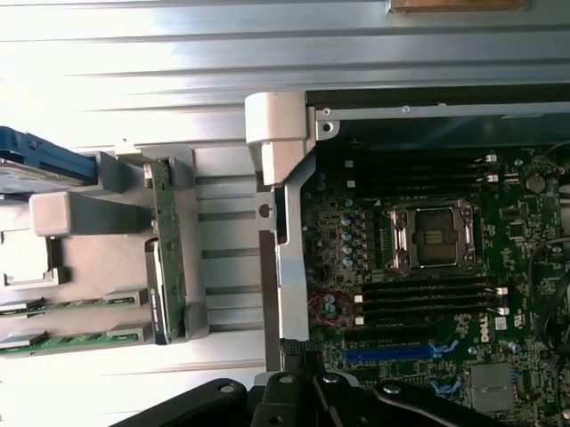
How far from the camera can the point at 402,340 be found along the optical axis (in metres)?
0.361

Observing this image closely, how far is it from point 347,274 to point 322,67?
230mm

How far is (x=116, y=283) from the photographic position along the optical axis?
1.197ft

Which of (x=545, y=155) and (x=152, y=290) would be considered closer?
(x=152, y=290)

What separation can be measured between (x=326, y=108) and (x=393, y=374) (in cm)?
28.4

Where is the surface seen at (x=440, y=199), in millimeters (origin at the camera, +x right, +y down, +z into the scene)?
(163, -19, 365)

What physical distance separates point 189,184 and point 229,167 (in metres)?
0.046

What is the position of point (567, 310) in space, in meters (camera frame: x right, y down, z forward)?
(0.300, 0.099, 0.367)

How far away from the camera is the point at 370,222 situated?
0.357 meters

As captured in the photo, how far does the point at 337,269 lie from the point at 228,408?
0.276 meters

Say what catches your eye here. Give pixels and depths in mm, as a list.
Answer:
- processor socket (427, 233): 363 mm
- motherboard (419, 258): 362 mm
- ram (62, 308): 346 mm
- broader green card (166, 241): 312 mm
- grey holder (72, 218): 235 mm
- hard drive (36, 164): 252 mm

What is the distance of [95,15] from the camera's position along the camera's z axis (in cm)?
38.5

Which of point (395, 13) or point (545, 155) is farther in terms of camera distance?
point (395, 13)

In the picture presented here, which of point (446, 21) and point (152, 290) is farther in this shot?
point (446, 21)

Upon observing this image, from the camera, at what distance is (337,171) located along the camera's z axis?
0.361 metres

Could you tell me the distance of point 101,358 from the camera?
0.369 metres

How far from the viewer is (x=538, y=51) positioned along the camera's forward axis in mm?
397

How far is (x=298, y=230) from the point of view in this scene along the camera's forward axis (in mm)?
228
